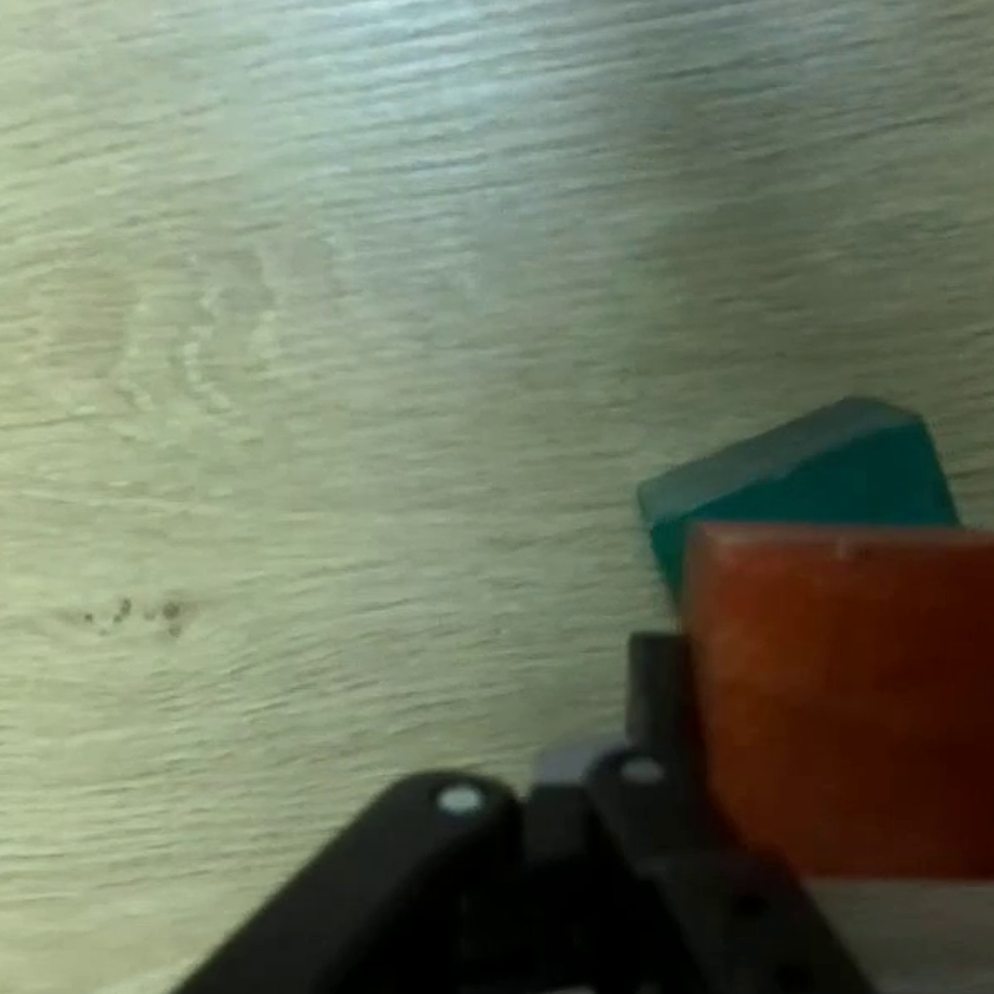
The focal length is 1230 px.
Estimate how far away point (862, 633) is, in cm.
13.7
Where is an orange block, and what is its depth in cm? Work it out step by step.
Position in the image: (874, 630)
Edge pixels: (866, 875), (874, 527)
Size in pixels = sqrt((874 - 866)^2 + (875 - 527)^2) = 348 px
Actual size ≈ 3.9 cm
Depth = focal length * actual size / size in pixels = 1230 * 3.9 / 348 = 13.8 cm
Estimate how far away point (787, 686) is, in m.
0.138
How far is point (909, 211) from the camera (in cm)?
24.6
